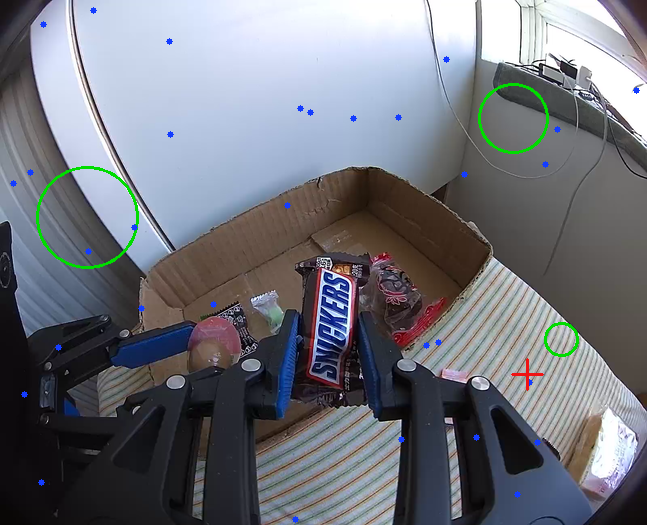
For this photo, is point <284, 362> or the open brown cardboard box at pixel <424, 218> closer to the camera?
point <284, 362>
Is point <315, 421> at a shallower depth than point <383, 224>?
yep
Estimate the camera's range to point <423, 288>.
approx. 214 millimetres
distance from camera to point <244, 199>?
approx. 251 millimetres
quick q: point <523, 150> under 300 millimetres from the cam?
nope
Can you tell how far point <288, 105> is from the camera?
approx. 215 millimetres
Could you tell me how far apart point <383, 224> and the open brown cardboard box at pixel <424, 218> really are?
approx. 58 millimetres
